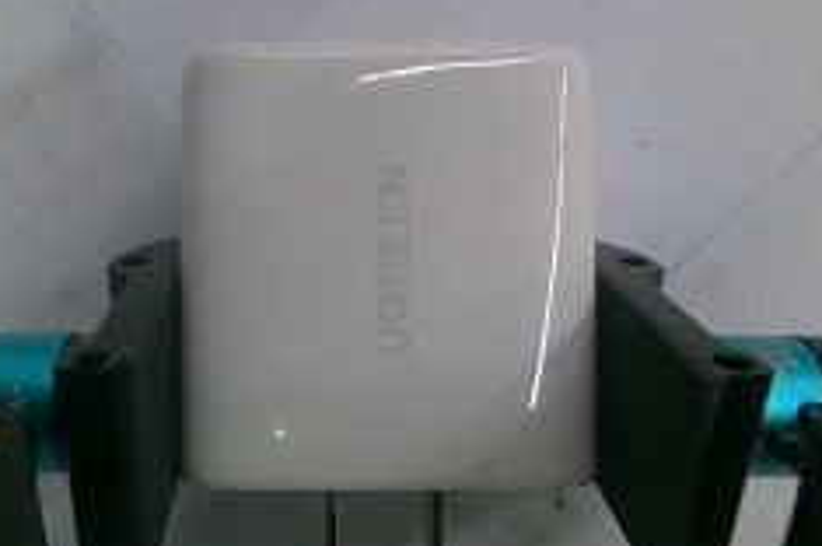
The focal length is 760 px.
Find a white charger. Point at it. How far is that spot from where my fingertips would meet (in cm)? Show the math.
Where the fingertips would meet: at (376, 333), depth ≈ 11.2 cm
White charger: at (386, 243), depth ≈ 7.6 cm
Forward = object depth - fingertip depth = 7.6 - 11.2 = -3.6 cm
Right of the fingertips ≈ -0.2 cm
Down from the fingertips ≈ -1.1 cm
Total distance = √(forward² + right² + down²) = √((-3.6)² + (-0.2)² + (-1.1)²) = 3.8 cm
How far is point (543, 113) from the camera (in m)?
0.076
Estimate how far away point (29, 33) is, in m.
0.111
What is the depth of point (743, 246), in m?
0.106
